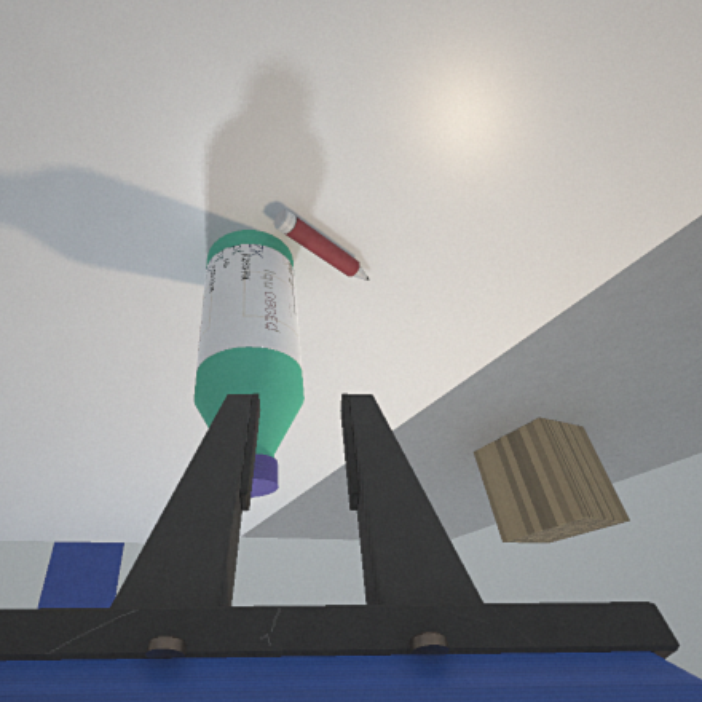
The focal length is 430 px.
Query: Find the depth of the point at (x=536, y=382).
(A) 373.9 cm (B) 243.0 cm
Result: (B)
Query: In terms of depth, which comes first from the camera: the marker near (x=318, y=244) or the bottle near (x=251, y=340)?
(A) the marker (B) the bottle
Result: (B)
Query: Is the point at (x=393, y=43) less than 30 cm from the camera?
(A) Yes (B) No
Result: (A)
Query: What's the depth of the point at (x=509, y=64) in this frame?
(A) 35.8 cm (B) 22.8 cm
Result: (B)
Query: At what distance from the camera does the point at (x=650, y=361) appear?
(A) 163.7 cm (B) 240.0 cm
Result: (B)
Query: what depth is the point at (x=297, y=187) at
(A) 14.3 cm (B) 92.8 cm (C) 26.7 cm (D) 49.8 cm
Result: (C)
